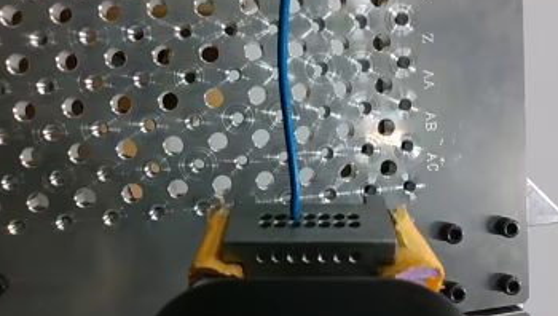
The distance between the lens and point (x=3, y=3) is 21 cm.
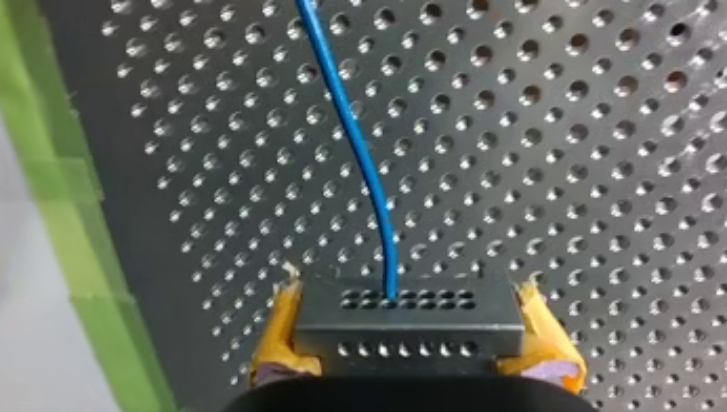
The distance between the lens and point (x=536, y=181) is 30 cm.
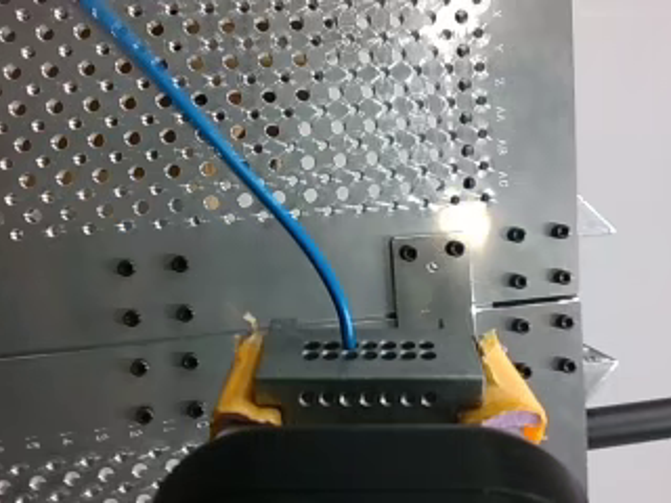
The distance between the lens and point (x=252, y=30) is 37 cm.
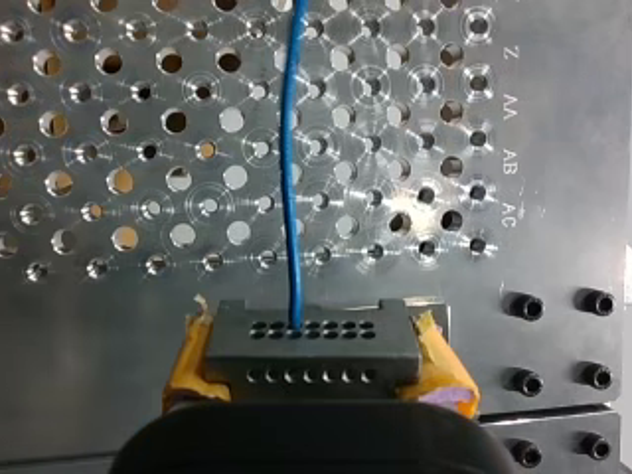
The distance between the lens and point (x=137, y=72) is 20 cm.
